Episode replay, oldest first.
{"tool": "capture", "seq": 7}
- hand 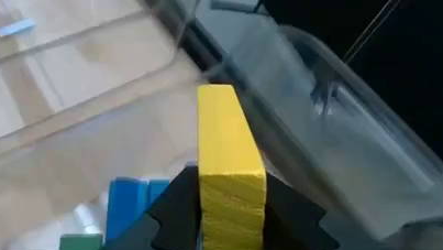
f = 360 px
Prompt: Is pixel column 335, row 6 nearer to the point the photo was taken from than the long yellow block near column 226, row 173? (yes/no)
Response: No

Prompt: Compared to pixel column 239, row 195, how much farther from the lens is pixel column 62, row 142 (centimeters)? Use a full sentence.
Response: With pixel column 239, row 195 set to zero depth, pixel column 62, row 142 sits at 17.0 centimetres.

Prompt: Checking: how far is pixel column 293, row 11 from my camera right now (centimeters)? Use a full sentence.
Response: Looking through the camera, pixel column 293, row 11 is about 147.0 centimetres away.

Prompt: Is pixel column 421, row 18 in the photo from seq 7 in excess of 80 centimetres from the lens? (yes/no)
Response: Yes

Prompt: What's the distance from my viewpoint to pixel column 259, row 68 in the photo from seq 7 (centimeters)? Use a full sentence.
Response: The camera is separated from pixel column 259, row 68 in the photo from seq 7 by 29.8 centimetres.

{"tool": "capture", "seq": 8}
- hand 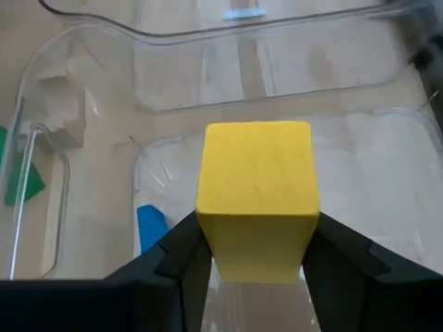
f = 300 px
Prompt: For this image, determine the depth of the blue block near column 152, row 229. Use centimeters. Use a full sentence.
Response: The blue block near column 152, row 229 has a depth from the camera of 17.9 centimetres.

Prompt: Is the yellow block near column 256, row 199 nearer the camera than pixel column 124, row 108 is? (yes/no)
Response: Yes

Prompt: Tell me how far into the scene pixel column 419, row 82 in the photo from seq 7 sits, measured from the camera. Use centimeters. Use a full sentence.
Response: Pixel column 419, row 82 in the photo from seq 7 lies at roughly 111.9 centimetres from the camera.

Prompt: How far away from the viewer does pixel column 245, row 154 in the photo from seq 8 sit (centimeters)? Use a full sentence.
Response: Pixel column 245, row 154 in the photo from seq 8 lies at roughly 8.4 centimetres from the camera.

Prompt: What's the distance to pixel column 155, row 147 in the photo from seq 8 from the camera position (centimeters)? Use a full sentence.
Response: Judging by eye, pixel column 155, row 147 in the photo from seq 8 is 23.4 centimetres from the camera.

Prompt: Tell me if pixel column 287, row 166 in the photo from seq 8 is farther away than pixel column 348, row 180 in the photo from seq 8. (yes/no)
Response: No

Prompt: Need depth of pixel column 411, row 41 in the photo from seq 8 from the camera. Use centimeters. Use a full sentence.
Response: Seen from the camera, pixel column 411, row 41 in the photo from seq 8 lies at a depth of 23.5 centimetres.

